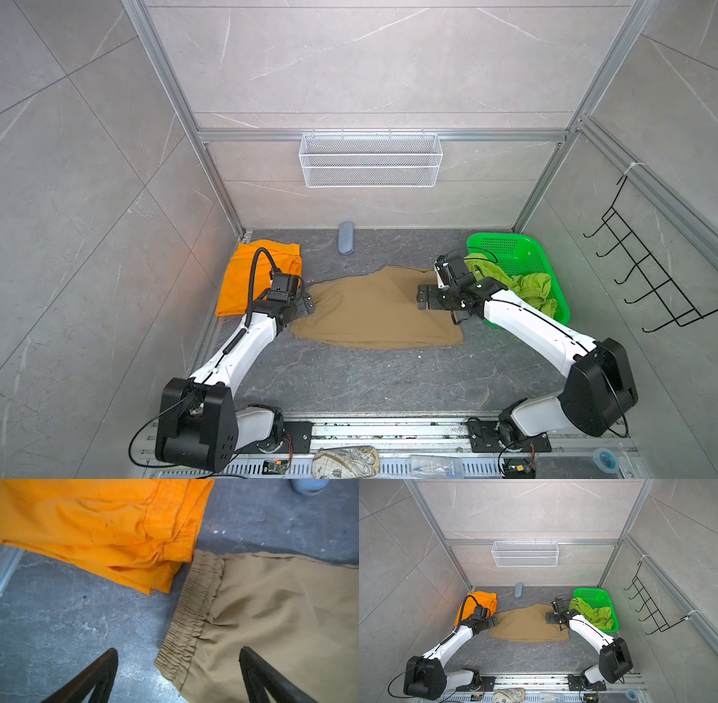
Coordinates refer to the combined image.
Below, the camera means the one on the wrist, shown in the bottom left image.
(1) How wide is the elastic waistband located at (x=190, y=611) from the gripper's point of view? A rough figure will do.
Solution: 4 cm or so.
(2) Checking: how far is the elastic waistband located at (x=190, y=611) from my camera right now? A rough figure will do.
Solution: 17 cm, roughly.
